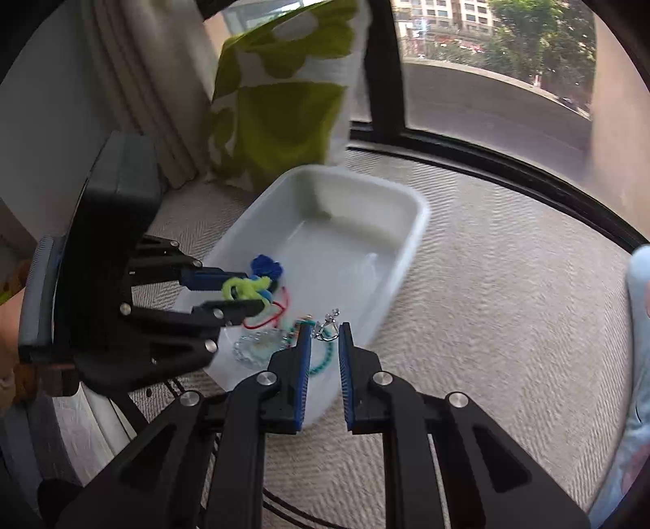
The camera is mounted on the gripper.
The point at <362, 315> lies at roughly 27.7 centimetres from the camera.
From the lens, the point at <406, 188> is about 26.9 centimetres away.
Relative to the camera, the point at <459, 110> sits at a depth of 34.1 centimetres.
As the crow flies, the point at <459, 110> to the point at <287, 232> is 39.0 centimetres.
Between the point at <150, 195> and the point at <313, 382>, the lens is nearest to the point at <150, 195>.
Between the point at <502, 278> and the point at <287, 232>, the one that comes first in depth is the point at <502, 278>.
